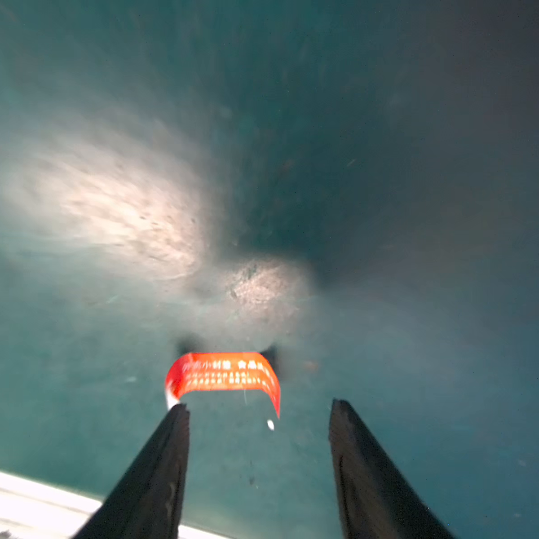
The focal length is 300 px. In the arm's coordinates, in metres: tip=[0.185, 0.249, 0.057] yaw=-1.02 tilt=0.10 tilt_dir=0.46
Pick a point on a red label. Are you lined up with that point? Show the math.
Red label: at (224, 375)
Spot straight below the gripper: (254, 338)
Gap right in the image ≈ -0.014 m
Gap up in the image ≈ -0.019 m
Image right, in the arm's axes = (cos(yaw), sin(yaw)) = (cos(-1.02), sin(-1.02)) = (0.523, -0.852)
Image up, in the arm's axes = (-sin(yaw), cos(yaw)) = (0.852, 0.523)
Move = gap right * image right + gap up * image up = -0.014 * (0.523, -0.852) + (-0.019) * (0.852, 0.523) = (-0.024, 0.002) m
Goal = tip + move = (0.185, 0.249) + (-0.024, 0.002) = (0.161, 0.251) m
Length of the move = sqrt((-0.024)^2 + 0.002^2) = 0.024 m
Lined up (within 0.02 m)? 0.024 >= 0.02, so no
